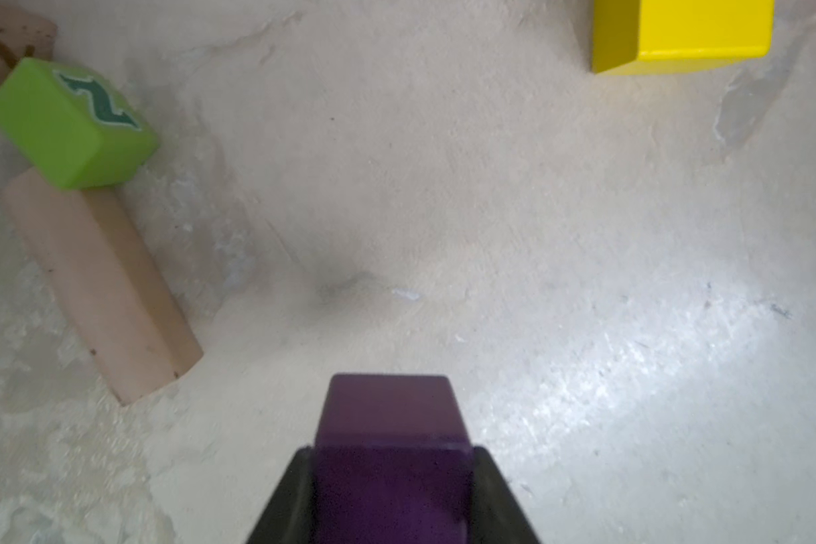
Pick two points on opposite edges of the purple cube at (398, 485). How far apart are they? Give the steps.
True span ≈ 2.8 cm
Opposite edges: (314, 484), (470, 487)
Span in the image = √((470 - 314)² + (487 - 484)²) = 156 px
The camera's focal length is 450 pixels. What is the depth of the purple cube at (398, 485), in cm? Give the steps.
Distance = focal length · true span / span in the image = 450 · 2.8 / 156 = 8.1 cm
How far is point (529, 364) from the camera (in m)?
0.149
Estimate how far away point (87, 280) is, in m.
0.139
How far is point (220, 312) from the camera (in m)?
0.154
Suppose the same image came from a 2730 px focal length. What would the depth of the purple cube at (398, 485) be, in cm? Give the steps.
Distance = focal length · true span / span in the image = 2730 · 2.8 / 156 = 49.0 cm
